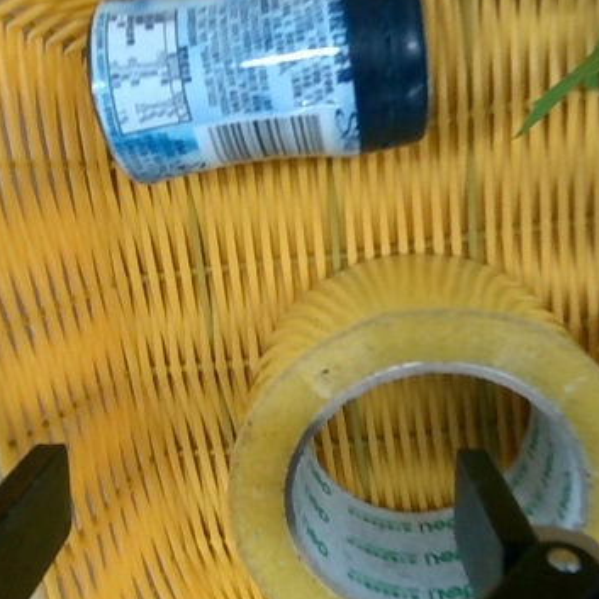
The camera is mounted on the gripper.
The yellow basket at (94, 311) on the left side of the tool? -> yes
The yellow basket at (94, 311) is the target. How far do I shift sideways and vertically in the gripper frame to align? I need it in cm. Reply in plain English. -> In the end effector's frame, pointing the fingers straight at the yellow basket at (94, 311) calls for a shift of 5.8 cm left and 2.7 cm up.
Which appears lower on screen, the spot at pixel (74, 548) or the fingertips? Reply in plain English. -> In the 2D image, the spot at pixel (74, 548) appears lower than the fingertips.
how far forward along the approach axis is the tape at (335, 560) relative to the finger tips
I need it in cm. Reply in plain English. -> The remaining forward travel before the fingers are even with the tape at (335, 560) is 2.4 cm.
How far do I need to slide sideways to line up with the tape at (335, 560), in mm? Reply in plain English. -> Lining my fingers up with the tape at (335, 560) takes a sideways move of 18 mm right.
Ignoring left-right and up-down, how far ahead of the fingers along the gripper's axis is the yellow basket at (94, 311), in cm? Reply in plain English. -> Moving straight along its axis, the tool tip reaches the level of the yellow basket at (94, 311) after 5.0 cm.
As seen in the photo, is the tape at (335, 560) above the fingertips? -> No.
